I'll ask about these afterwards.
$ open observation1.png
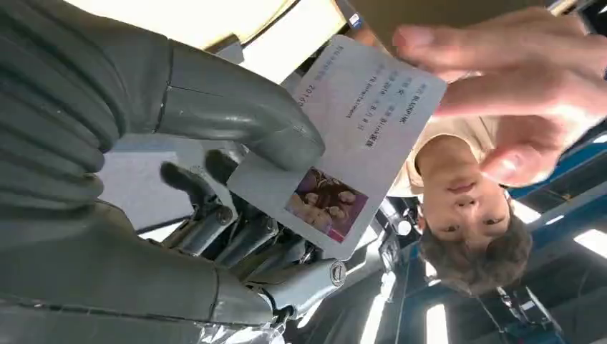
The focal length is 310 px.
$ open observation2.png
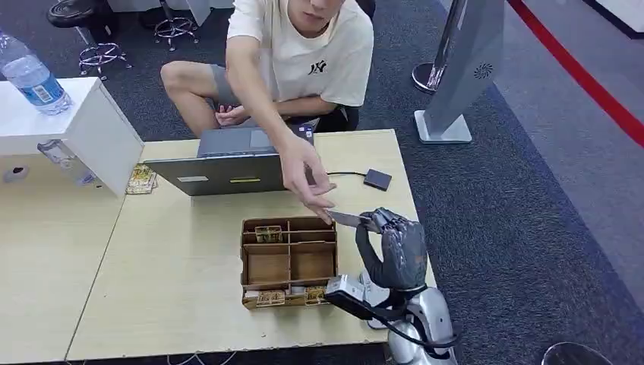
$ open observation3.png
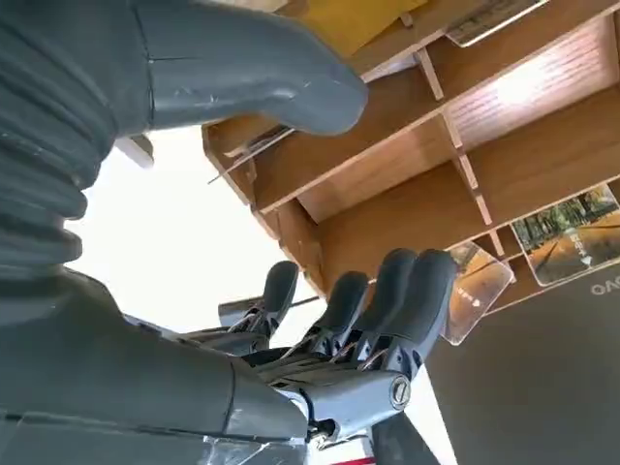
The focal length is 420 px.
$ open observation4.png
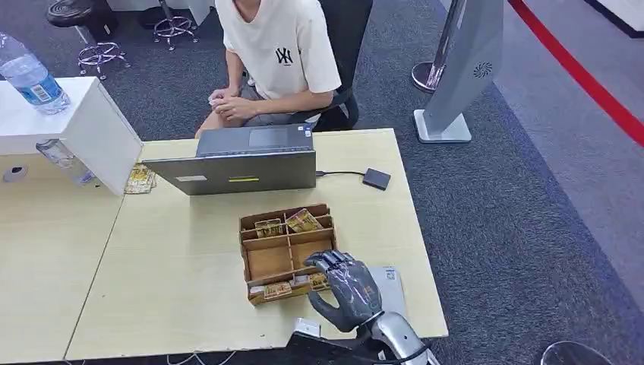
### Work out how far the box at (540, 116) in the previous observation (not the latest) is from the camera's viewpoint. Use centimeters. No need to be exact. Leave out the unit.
23

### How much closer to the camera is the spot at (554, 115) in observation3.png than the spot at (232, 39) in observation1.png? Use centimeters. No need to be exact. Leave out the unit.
18

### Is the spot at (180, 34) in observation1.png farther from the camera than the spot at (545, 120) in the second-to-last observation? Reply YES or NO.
YES

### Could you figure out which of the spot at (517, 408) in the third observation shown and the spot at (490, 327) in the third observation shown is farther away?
spot at (490, 327) in the third observation shown

